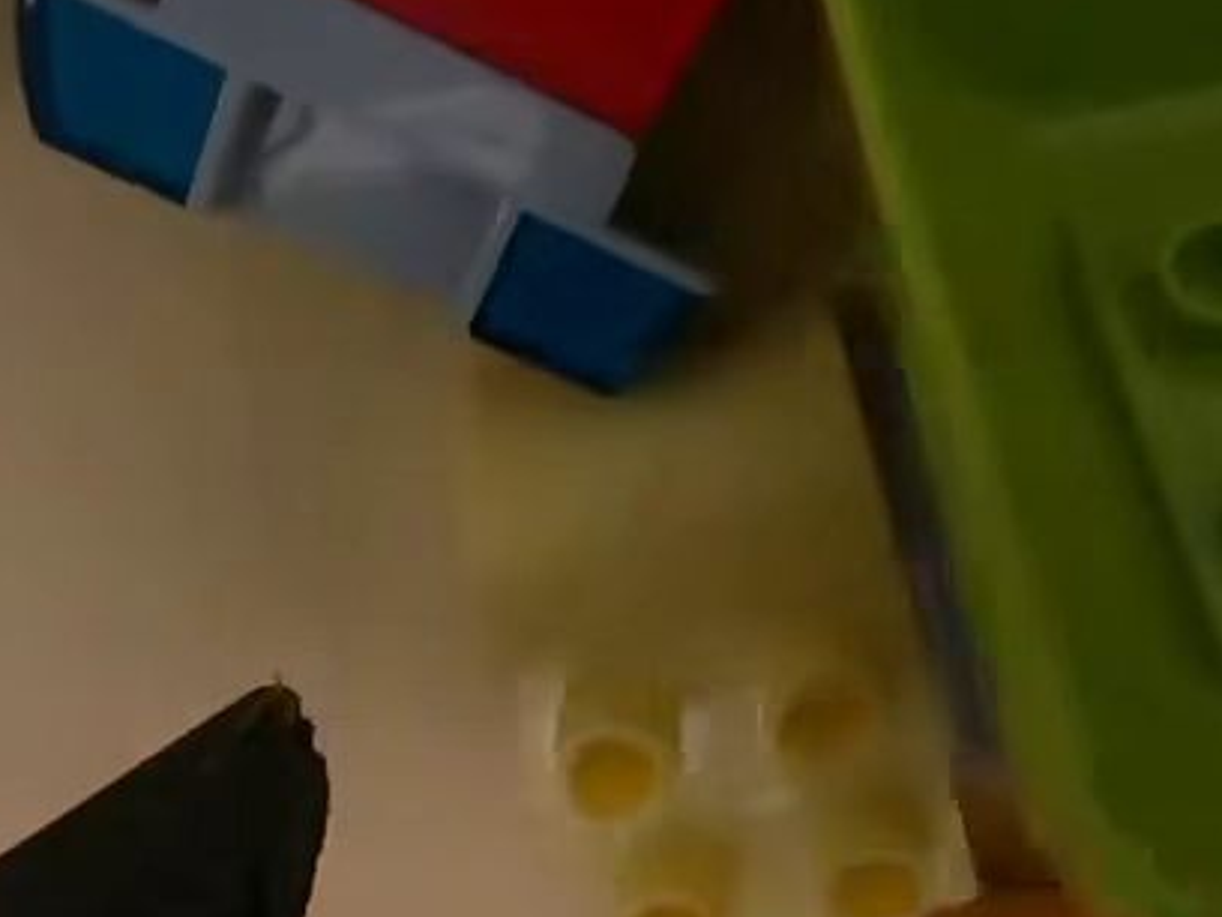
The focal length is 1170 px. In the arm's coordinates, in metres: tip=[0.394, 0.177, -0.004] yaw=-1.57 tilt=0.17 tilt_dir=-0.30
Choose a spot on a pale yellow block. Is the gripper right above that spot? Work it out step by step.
Pale yellow block: at (711, 759)
Going straight down, the gripper lands at: (741, 756)
Gap right in the image: about -0.003 m
Gap up in the image: about 0.001 m
Image right, in the arm's axes = (cos(yaw), sin(yaw)) = (cos(-1.57), sin(-1.57)) = (0.001, -1.000)
Image up, in the arm's axes = (-sin(yaw), cos(yaw)) = (1.000, 0.001)
Move = gap right * image right + gap up * image up = -0.003 * (0.001, -1.000) + 0.001 * (1.000, 0.001) = (0.001, 0.003) m
New position = tip + move = (0.394, 0.177) + (0.001, 0.003) = (0.395, 0.180) m
Distance to move = sqrt(0.001^2 + 0.003^2) = 0.003 m
Lined up (within 0.02 m)? 0.003 < 0.02, so yes
